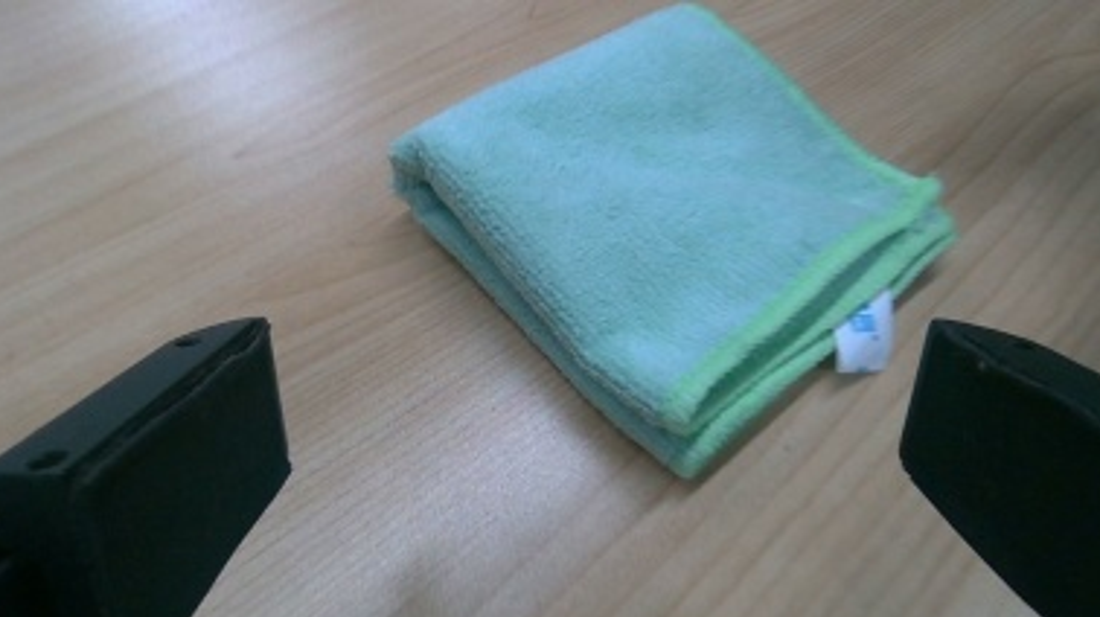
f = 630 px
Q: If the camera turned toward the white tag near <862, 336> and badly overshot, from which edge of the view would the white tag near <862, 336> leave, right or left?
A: left
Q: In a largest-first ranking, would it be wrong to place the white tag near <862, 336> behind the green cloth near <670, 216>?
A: no
